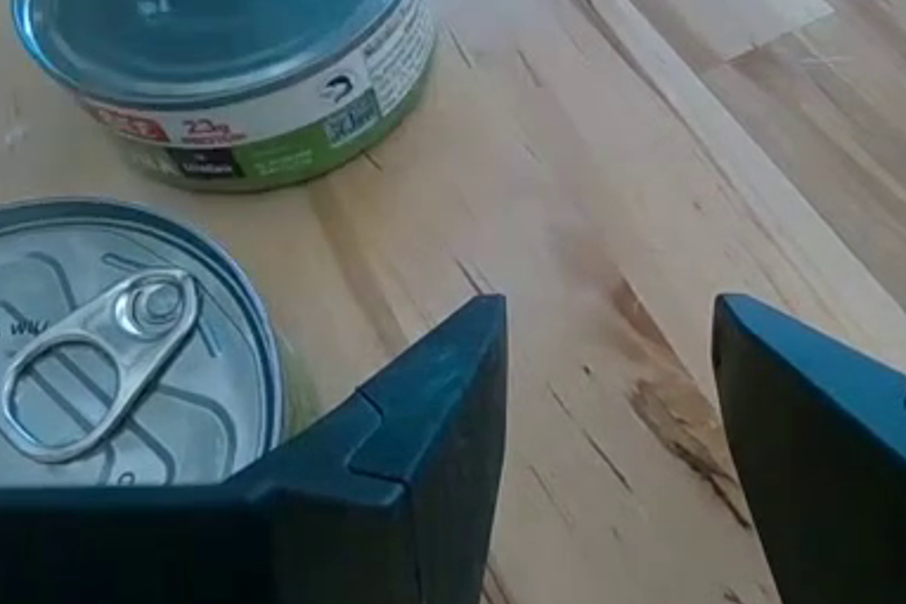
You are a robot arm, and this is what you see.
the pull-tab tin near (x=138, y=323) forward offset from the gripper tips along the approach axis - 1.0 cm
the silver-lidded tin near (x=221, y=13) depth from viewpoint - 15.6 cm
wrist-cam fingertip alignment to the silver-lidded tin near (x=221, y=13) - 7.8 cm to the left; 3.6 cm up
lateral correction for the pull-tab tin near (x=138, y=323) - 7.5 cm to the left
